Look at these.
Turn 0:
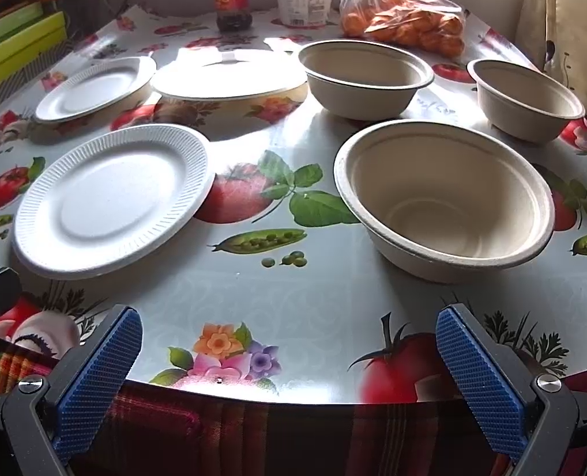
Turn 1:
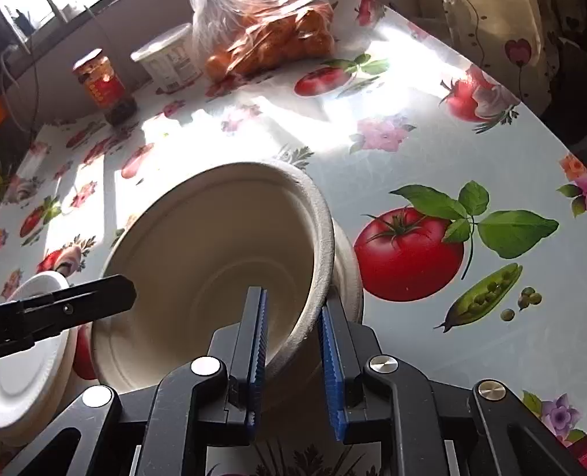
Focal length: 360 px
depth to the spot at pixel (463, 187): 218 millimetres.
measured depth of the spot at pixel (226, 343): 93 millimetres.
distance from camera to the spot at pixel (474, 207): 206 millimetres.
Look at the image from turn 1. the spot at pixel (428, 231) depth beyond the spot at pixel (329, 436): 52 millimetres.
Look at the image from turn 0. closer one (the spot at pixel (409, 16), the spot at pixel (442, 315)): The spot at pixel (442, 315).
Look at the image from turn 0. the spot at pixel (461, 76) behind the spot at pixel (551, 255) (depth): 199 millimetres.
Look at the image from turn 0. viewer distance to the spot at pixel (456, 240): 209 millimetres.
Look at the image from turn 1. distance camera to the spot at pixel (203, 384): 75 millimetres.
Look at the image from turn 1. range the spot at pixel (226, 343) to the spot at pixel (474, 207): 181 millimetres.
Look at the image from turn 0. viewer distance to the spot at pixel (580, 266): 186 millimetres.
